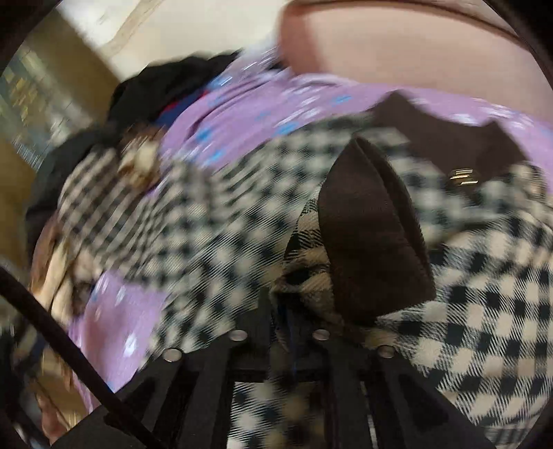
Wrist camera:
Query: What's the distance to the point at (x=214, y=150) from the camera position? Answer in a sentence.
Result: The point at (x=214, y=150) has a depth from the camera of 297 millimeters.
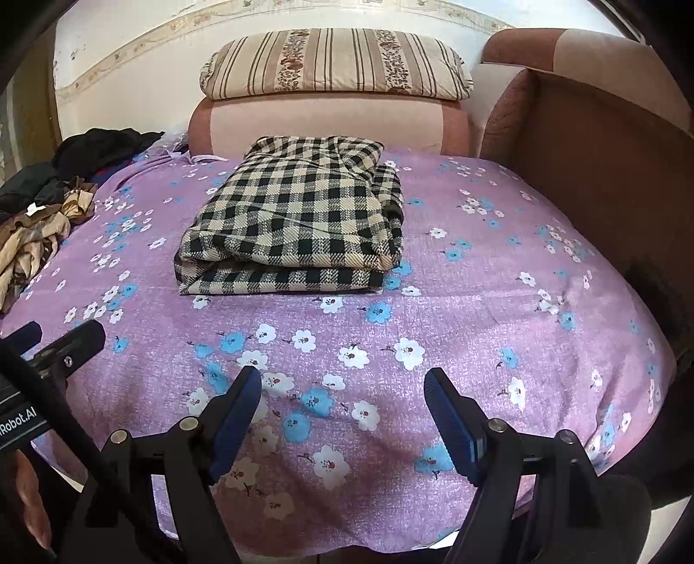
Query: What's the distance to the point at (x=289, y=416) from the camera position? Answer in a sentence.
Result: The point at (x=289, y=416) has a depth from the camera of 157 millimeters.
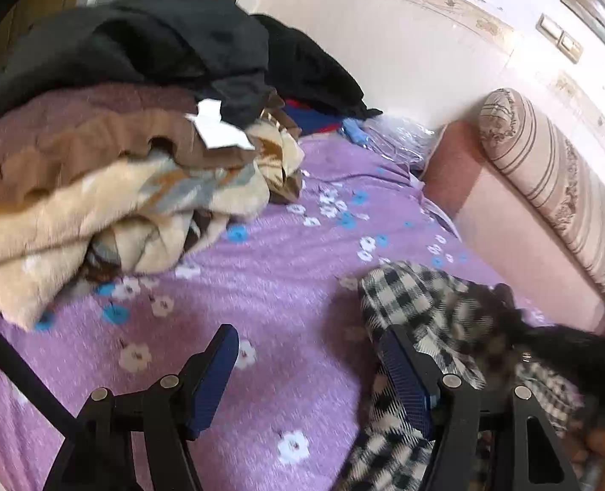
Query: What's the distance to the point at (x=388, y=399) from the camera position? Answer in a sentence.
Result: The point at (x=388, y=399) has a depth from the camera of 181 millimeters.
